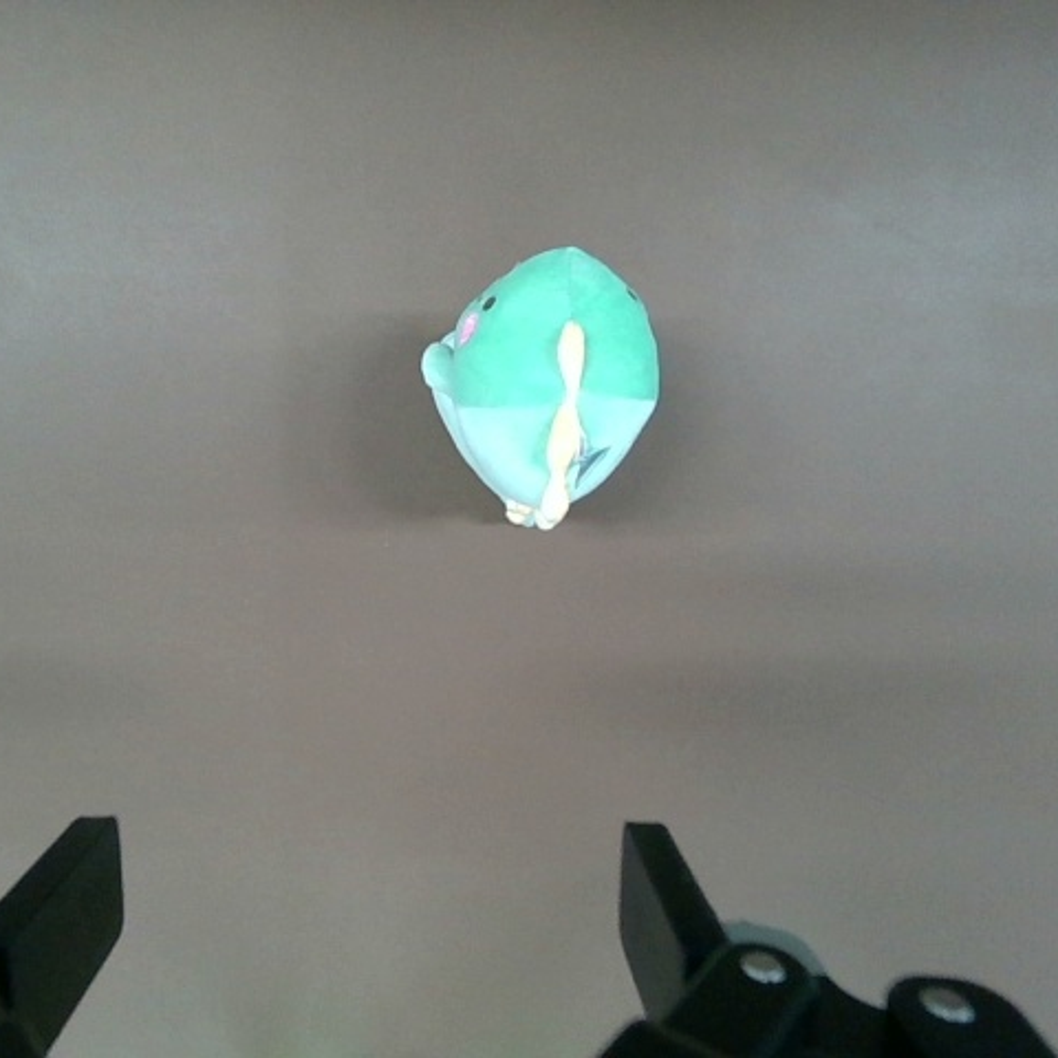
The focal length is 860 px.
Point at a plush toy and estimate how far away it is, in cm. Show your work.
Pixel: (545, 375)
Edges: (476, 300), (621, 461)
Apparent span = √((621 - 476)² + (461 - 300)²) = 217 px
Actual span ≈ 10.6 cm
Distance = focal length × actual span / apparent span = 860 × 10.6 / 217 = 42.0 cm
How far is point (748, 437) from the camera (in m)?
0.575
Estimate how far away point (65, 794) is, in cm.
63.2
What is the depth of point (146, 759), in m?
0.625
